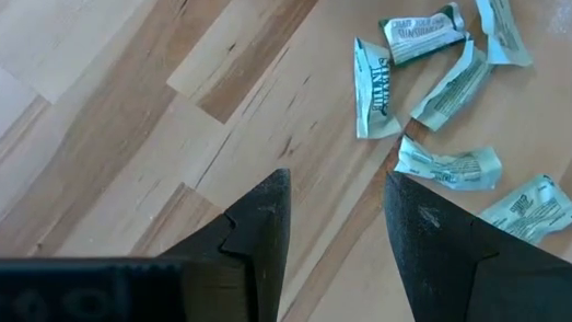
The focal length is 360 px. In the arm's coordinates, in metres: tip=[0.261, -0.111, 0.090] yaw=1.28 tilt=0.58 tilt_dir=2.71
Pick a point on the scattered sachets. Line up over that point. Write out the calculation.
Scattered sachets: pixel (451, 92)
Spot straight below the gripper: (313, 199)
Error right in the image ≈ 0.083 m
Error up in the image ≈ 0.062 m
Image right, in the arm's axes = (cos(yaw), sin(yaw)) = (cos(1.28), sin(1.28)) = (0.287, 0.958)
Image up, in the arm's axes = (-sin(yaw), cos(yaw)) = (-0.958, 0.287)
Move = error right · image right + error up · image up = 0.083 · (0.287, 0.958) + 0.062 · (-0.958, 0.287) = (-0.036, 0.097) m
New position = tip + move = (0.261, -0.111) + (-0.036, 0.097) = (0.225, -0.014) m
Length of the move = √((-0.036)² + 0.097²) = 0.103 m
Lined up already (within 0.02 m)? 0.103 ≥ 0.02, so no
